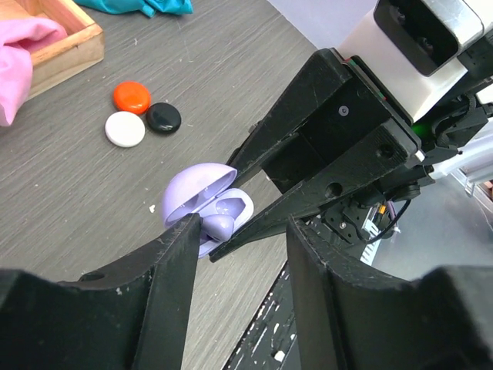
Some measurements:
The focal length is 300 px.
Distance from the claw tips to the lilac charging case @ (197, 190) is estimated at 2.7 centimeters.
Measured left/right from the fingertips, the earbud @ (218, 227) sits 1.2 centimeters left.
